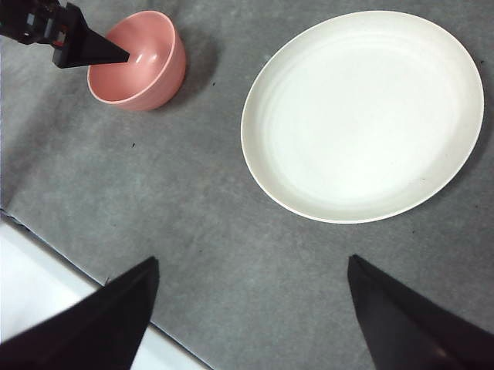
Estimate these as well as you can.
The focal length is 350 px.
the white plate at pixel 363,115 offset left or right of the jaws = right: 4.0in
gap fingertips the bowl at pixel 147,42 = 16.5in
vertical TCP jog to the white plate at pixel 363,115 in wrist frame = up: 0.6in
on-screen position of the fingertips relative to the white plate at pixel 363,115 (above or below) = below
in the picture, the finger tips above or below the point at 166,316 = above
